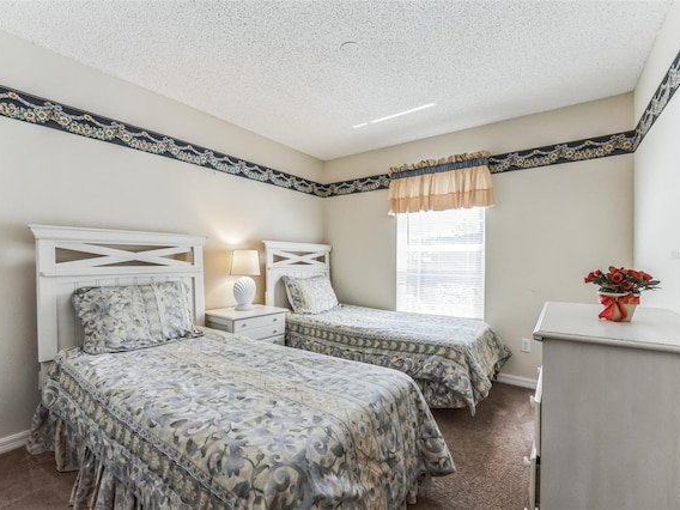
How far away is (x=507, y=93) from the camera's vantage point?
2.71 m

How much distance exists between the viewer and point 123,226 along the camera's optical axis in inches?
95.4

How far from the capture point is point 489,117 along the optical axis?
3.15 meters

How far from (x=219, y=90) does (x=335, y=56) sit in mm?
1037

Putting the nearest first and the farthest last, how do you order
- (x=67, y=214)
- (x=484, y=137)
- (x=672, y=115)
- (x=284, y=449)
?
(x=284, y=449), (x=672, y=115), (x=67, y=214), (x=484, y=137)

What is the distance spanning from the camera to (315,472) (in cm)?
98

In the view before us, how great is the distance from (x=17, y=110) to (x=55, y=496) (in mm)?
2228

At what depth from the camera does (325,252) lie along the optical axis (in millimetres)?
4265

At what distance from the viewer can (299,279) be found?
3.62m

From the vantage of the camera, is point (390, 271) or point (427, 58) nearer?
point (427, 58)

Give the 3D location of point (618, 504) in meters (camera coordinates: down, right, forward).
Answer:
(0.78, 0.87, 1.03)

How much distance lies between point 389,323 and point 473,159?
1.85m

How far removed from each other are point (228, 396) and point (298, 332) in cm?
181

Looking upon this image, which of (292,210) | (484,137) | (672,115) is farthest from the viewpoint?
(292,210)

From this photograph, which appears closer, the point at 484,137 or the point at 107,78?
the point at 107,78

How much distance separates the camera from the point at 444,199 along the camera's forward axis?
345cm

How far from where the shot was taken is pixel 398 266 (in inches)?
152

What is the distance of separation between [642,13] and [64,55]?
11.7ft

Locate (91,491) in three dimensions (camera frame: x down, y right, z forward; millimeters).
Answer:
(1123, -1182, 1494)

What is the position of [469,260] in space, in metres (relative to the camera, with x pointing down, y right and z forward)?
(0.06, 1.35, 3.40)

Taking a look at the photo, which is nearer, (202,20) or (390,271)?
(202,20)

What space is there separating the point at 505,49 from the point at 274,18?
1487mm

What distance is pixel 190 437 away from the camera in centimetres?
108
